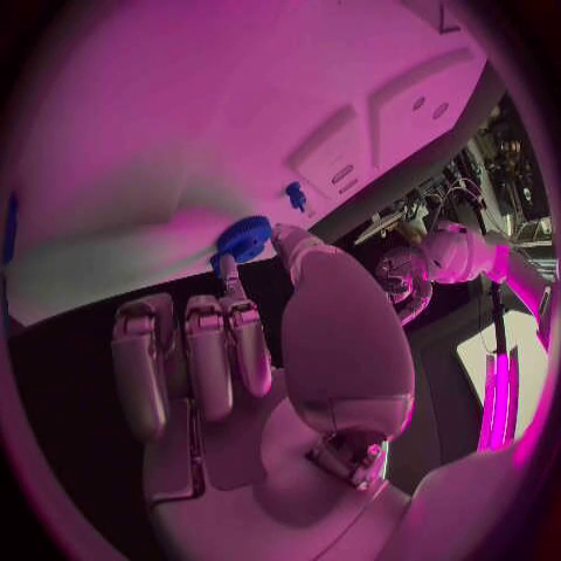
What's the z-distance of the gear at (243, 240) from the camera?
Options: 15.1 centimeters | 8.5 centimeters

15.1 centimeters

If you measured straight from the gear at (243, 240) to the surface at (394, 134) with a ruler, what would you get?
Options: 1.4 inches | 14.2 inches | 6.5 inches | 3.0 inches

6.5 inches

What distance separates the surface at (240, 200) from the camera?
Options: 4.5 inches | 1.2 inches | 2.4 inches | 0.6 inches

4.5 inches

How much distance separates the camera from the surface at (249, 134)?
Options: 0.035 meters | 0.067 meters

0.067 meters

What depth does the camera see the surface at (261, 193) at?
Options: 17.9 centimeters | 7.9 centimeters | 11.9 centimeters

11.9 centimeters

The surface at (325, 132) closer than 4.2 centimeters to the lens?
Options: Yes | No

No

